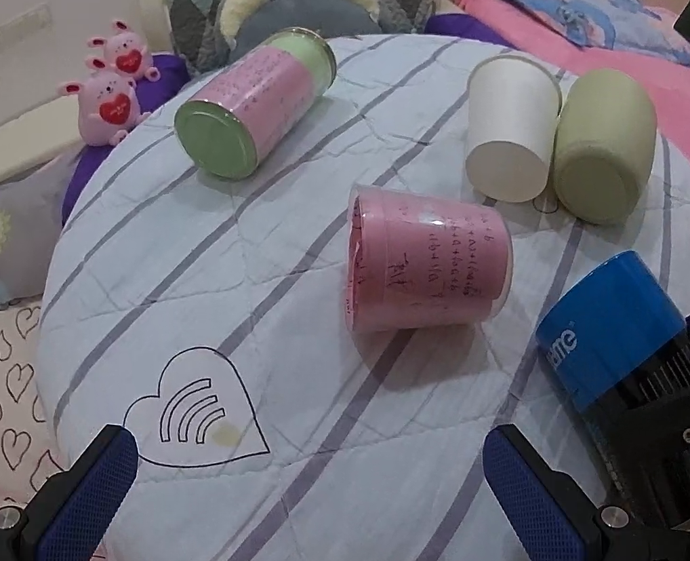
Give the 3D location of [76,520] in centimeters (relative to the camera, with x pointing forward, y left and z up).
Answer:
(6.3, 5.5, -5.0)

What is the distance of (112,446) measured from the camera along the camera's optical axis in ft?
0.28

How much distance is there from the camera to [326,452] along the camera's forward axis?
0.16 m

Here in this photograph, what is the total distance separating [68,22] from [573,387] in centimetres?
139.8

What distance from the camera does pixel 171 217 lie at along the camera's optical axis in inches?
10.10

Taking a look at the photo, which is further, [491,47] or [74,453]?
[491,47]

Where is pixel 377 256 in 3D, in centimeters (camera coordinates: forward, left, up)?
(15.4, -1.2, 0.9)

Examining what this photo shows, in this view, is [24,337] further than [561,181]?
Yes

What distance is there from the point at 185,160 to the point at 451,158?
0.645ft

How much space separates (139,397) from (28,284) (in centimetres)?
82.8

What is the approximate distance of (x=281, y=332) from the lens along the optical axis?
0.655 feet

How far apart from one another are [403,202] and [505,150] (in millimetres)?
97

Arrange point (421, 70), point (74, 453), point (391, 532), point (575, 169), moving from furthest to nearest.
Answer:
point (421, 70) → point (575, 169) → point (74, 453) → point (391, 532)

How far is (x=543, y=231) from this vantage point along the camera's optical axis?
0.781 feet

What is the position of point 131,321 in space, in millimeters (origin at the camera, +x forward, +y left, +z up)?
(207, 116, -21)

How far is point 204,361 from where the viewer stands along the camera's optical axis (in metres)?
0.19

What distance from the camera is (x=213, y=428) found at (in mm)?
170

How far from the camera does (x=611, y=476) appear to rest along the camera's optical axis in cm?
14.8

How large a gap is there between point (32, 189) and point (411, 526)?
1.01 meters

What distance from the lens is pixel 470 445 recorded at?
0.16 metres

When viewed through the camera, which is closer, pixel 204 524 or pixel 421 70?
pixel 204 524

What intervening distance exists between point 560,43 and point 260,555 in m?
1.11

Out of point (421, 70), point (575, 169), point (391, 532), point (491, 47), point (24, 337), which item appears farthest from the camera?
point (24, 337)
